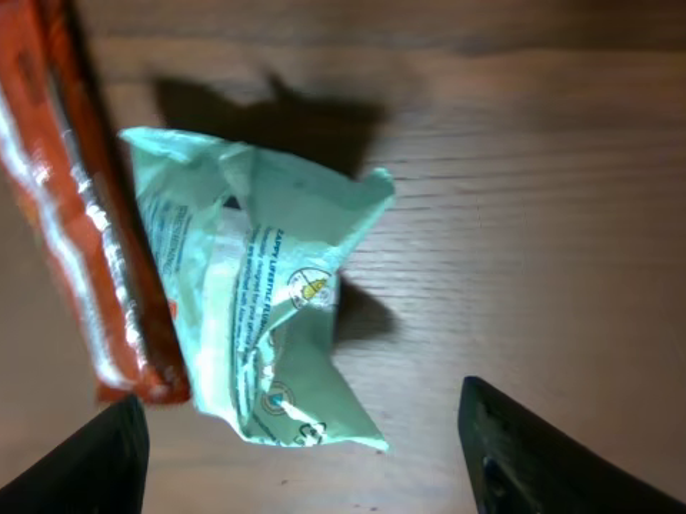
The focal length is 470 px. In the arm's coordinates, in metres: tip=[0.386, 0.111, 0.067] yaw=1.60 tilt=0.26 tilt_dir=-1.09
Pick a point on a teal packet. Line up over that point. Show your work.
Teal packet: at (259, 220)
Spot straight below the gripper: (343, 239)
Offset right in the picture ≈ -0.016 m
Offset up in the picture ≈ 0.025 m
Picture right, in the arm's axes = (cos(yaw), sin(yaw)) = (cos(1.60), sin(1.60)) = (-0.029, 1.000)
Picture up, in the arm's axes = (-sin(yaw), cos(yaw)) = (-1.000, -0.029)
Move = offset right × picture right + offset up × picture up = -0.016 × (-0.029, 1.000) + 0.025 × (-1.000, -0.029) = (-0.025, -0.017) m
Goal = tip + move = (0.386, 0.111) + (-0.025, -0.017) = (0.361, 0.094) m
Distance to move = √((-0.025)² + (-0.017)²) = 0.030 m
Already lined up (within 0.02 m)? 0.030 ≥ 0.02, so no
